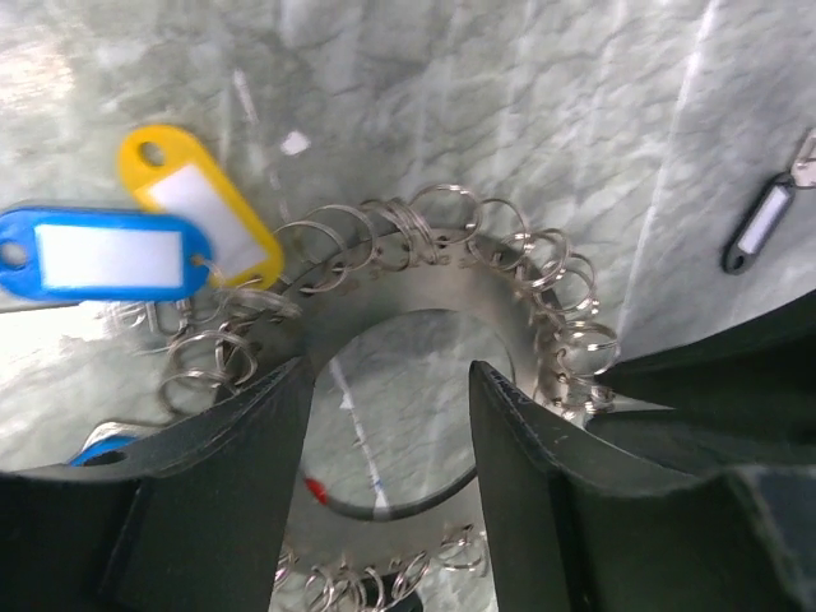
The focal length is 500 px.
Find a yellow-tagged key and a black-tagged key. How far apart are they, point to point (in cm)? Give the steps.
Yellow-tagged key: at (198, 204), depth ~ 12.4 cm
Black-tagged key: at (763, 223), depth ~ 22.1 cm
Offset across the image ~ 21.2 cm
Depth offset = 22.1 - 12.4 = 9.7 cm
Total distance = sqrt(offset across the image**2 + depth offset**2) = sqrt(21.2**2 + 9.7**2) = 23.3 cm
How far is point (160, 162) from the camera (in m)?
0.119
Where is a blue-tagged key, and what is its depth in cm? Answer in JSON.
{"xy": [102, 251], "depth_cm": 11.8}
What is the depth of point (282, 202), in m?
0.136
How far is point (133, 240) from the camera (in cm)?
12.0
